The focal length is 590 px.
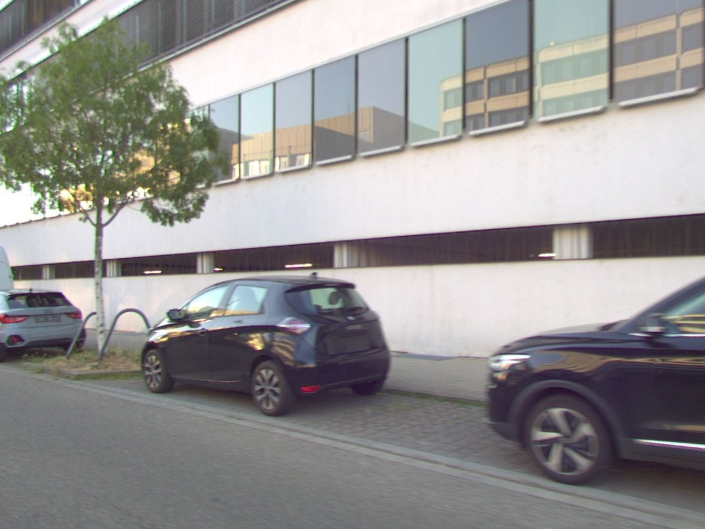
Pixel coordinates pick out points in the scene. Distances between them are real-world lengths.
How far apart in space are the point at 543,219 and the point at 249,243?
319 inches

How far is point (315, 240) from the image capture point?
13.7 metres

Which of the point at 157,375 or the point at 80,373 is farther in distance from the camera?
the point at 80,373

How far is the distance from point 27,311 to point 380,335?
8.92m

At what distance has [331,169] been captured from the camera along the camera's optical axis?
13.4m

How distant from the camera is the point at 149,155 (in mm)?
11049

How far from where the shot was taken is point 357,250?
13.5m

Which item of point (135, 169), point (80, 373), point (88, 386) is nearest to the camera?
point (88, 386)

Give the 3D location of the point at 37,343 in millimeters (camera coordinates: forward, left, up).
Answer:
(12822, 6333, -1565)

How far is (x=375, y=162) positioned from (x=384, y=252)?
2.45m

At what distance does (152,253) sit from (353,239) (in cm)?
840

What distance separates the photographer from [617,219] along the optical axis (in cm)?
892

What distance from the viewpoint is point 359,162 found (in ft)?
42.2

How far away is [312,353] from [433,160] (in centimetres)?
613

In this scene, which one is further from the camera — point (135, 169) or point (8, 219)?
point (8, 219)

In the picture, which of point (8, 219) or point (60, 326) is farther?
point (8, 219)

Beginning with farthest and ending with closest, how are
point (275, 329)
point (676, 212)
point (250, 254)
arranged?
point (250, 254) → point (676, 212) → point (275, 329)

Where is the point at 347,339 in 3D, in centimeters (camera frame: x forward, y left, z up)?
(676, 4, -83)

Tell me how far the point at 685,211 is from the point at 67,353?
38.8ft

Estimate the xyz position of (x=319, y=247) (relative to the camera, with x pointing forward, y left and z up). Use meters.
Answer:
(14.77, 0.79, 0.39)

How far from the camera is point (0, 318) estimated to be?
12.6 meters

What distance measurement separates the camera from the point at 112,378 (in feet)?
33.2

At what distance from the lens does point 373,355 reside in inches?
270
